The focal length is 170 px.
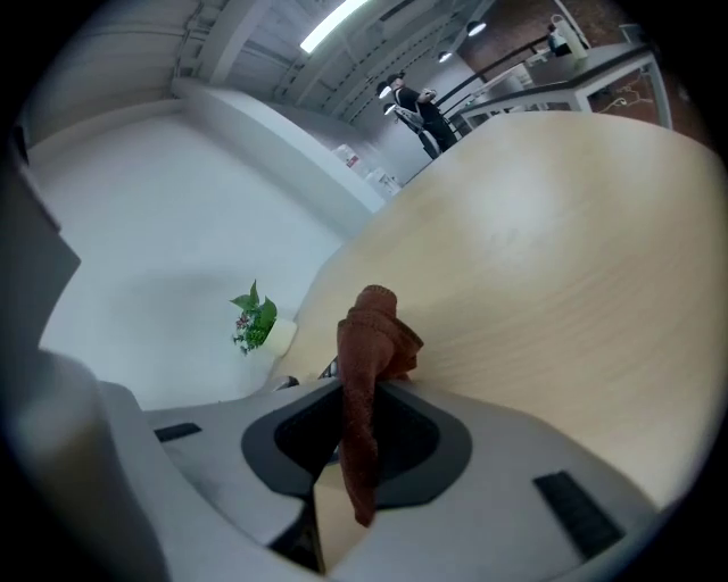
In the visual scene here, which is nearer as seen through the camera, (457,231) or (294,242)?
(457,231)

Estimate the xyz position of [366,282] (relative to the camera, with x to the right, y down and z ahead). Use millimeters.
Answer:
(8, -15, 338)

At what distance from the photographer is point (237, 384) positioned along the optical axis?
17.39 inches

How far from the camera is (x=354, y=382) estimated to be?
0.091 meters

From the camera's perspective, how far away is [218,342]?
0.463m

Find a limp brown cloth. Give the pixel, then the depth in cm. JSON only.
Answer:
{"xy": [371, 323], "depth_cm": 10.7}

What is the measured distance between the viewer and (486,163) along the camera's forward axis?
0.233 metres

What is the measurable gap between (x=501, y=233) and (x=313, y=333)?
1.352ft

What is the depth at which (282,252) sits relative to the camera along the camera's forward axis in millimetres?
815

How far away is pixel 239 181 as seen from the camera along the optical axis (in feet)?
2.615

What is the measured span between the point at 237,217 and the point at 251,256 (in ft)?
0.807

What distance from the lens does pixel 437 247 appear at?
8.75 inches

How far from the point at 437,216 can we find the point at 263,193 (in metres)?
1.078

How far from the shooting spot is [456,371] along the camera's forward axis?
11.5 centimetres

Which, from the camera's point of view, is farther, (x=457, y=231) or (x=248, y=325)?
(x=248, y=325)

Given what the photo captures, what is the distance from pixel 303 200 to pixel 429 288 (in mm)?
1230

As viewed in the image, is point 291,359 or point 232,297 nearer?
point 291,359

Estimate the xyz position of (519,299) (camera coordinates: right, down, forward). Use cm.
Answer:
(12.0, 0.7, 10.4)
